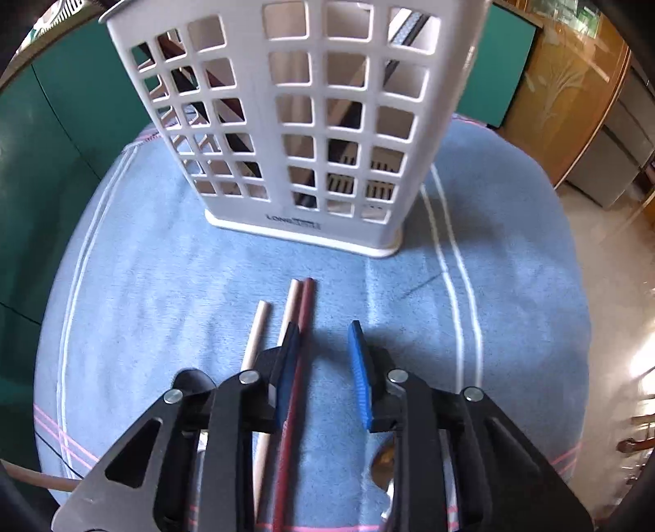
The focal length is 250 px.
Estimate how far from the lens the spoon seen at x=385, y=462 is. Roughly is fine. Say it as you would aloud.

ten centimetres

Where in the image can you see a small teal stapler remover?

not in this picture

Is the distance from the camera to the spot at pixel x=175, y=165 smaller than the distance from the camera to the spot at pixel x=120, y=244? Reply YES or NO.

NO

